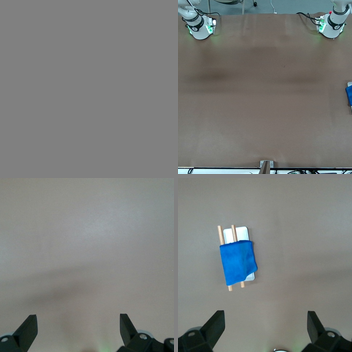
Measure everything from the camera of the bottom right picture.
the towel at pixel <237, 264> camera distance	53.6cm
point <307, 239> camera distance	61.0cm
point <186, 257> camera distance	67.3cm
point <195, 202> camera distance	63.5cm
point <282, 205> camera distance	60.1cm
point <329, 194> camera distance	57.6cm
